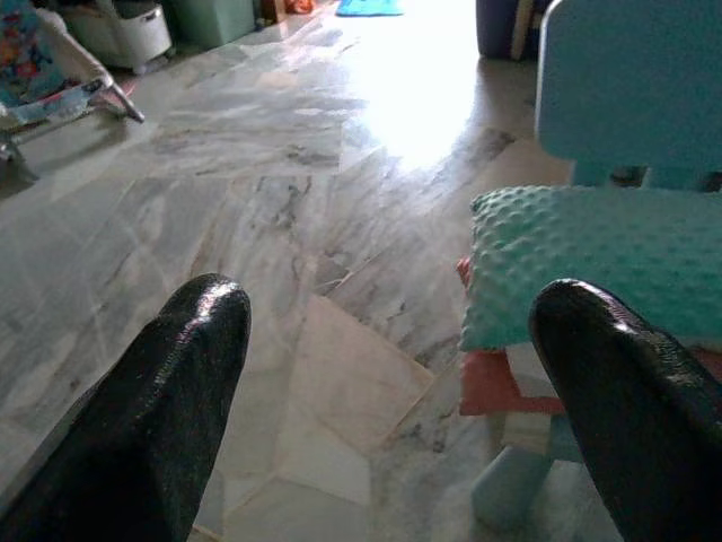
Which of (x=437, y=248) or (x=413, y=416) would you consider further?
(x=437, y=248)

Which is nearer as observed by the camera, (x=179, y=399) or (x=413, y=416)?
(x=179, y=399)

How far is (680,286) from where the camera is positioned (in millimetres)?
442

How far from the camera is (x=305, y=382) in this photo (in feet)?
3.05

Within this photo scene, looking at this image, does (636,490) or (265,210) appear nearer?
(636,490)

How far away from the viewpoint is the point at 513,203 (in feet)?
1.83

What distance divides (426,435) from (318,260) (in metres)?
0.51

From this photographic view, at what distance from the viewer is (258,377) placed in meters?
0.94

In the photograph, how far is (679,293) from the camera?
44.1 cm

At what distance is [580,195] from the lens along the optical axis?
0.55 meters

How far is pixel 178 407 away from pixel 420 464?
32.40 inches

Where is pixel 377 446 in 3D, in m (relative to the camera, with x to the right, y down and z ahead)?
(0.025, 0.322, 0.836)

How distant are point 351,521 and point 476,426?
0.917ft

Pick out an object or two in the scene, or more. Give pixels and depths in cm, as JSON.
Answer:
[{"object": "pillow", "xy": [598, 260], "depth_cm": 47.1}]

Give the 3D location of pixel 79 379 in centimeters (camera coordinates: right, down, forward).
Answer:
(-59.7, 23.1, 95.8)

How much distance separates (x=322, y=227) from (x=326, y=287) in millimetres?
219

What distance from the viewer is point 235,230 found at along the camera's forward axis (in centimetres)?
126.0

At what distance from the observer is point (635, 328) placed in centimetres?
7.5
